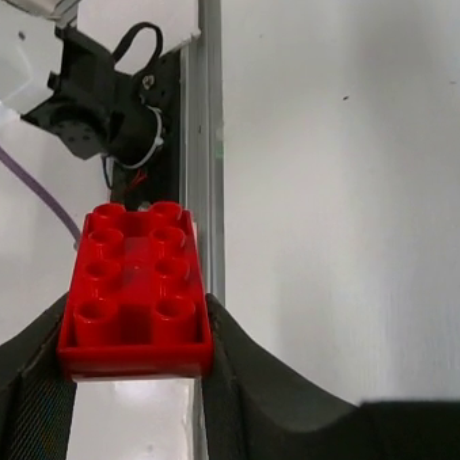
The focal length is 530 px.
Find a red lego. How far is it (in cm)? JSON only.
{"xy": [135, 323], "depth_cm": 11.8}
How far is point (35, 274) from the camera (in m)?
0.662
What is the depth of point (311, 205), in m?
0.398
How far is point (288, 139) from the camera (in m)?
0.430
